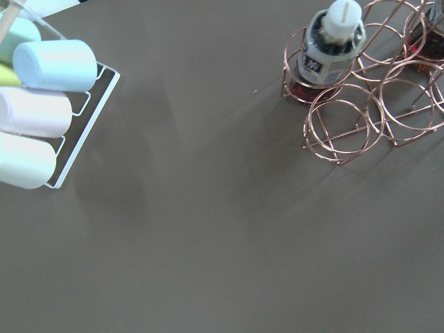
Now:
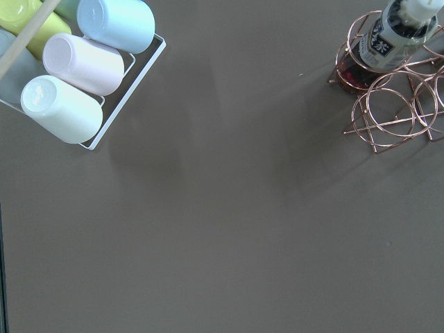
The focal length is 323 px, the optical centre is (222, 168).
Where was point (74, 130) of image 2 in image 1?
[27, 177]
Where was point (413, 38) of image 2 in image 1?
[339, 55]
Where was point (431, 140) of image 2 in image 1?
[396, 146]
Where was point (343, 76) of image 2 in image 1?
[292, 91]
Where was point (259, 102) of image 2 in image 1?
[215, 123]
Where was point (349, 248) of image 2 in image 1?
[318, 266]
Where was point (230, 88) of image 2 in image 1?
[186, 112]
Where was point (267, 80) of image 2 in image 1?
[222, 100]
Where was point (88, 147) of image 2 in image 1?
[53, 186]
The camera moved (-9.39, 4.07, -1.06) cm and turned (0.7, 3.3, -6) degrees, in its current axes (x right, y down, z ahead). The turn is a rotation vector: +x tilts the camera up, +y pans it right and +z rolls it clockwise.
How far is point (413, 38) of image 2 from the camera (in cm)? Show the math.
Same point in image 1: (339, 55)
Lens distortion: small
Without the rotation = (339, 55) rotated by (-0.7, -3.3, 6) degrees = (329, 73)
Parallax in x = 329 − 413 = -84 px
Pixels from centre = 329 − 222 = 107 px
Depth = (focal length × move right − pixels from centre × move ahead) ÷ parallax = (323 × (-9.39) − 107 × (-1.06)) ÷ (-84) = (-3032.97 − (-113.42)) ÷ (-84) = -2919.55 ÷ (-84) = 34.8 cm
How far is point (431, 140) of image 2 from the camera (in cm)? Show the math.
Same point in image 1: (396, 146)
Lens distortion: small
Without the rotation = (396, 146) rotated by (-0.7, -3.3, 6) degrees = (374, 167)
Parallax in x = 374 − 431 = -57 px
Pixels from centre = 374 − 222 = 152 px
Depth = (focal length × move right − pixels from centre × move ahead) ÷ parallax = (323 × (-9.39) − 152 × (-1.06)) ÷ (-57) = (-3032.97 − (-161.12)) ÷ (-57) = -2871.85 ÷ (-57) = 50.4 cm
